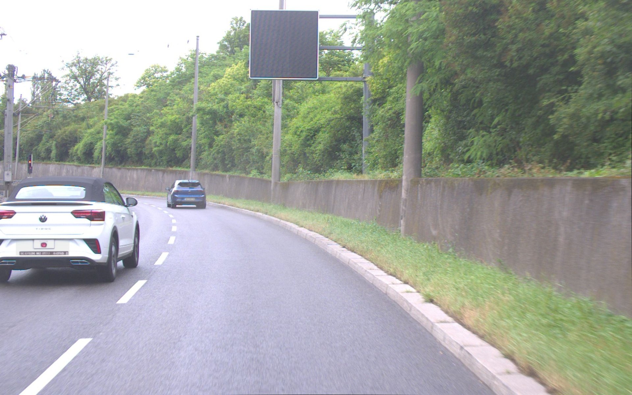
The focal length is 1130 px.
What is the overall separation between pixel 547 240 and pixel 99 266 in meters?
5.85

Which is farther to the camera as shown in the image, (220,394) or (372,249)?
(372,249)

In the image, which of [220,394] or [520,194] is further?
[520,194]

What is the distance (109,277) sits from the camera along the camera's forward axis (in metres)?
15.2

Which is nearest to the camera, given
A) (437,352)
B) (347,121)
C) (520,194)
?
(437,352)

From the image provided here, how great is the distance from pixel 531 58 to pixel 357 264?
5.02 metres

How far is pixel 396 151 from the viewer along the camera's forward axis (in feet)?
111

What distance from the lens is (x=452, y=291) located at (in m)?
12.7

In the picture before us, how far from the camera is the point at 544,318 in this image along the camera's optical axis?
940 centimetres

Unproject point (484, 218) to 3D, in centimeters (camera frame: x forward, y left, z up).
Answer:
(1658, -250, -37)

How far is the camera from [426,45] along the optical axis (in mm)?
21037

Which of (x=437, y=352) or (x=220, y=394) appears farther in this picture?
(x=437, y=352)

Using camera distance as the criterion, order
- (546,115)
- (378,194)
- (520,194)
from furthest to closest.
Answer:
(378,194)
(546,115)
(520,194)

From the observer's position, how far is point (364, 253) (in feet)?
67.0

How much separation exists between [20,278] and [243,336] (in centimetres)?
520

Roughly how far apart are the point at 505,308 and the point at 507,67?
7.38m

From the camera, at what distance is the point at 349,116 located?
139 feet

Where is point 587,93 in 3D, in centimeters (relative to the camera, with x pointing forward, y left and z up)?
(1632, -396, 143)

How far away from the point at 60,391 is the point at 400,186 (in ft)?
57.1

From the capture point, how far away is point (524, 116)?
19.3 m

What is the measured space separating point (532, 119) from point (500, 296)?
8.37m

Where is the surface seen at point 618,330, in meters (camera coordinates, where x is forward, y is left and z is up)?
(8.95, -2.42, -1.08)

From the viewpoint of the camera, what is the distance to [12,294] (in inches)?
576
